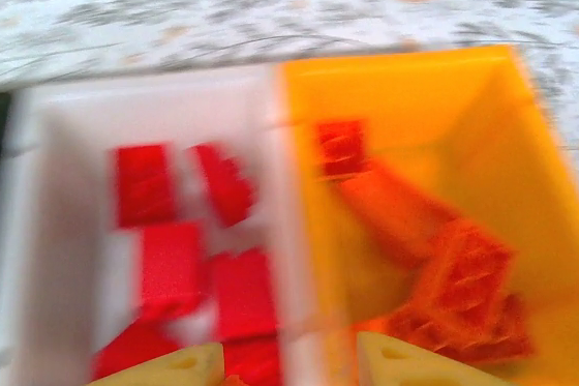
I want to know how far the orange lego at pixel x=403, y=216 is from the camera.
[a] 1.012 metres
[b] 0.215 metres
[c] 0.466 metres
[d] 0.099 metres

b

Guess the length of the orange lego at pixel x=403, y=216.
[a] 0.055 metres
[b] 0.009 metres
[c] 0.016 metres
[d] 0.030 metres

a

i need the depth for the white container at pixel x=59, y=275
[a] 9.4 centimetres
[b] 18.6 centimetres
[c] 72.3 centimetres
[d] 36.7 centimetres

b

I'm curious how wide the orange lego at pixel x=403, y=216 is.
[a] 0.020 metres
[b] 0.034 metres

b

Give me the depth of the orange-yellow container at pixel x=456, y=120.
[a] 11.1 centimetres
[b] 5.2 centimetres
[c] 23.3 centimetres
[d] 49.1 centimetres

c

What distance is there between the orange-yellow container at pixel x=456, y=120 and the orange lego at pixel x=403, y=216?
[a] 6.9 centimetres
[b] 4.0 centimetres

a

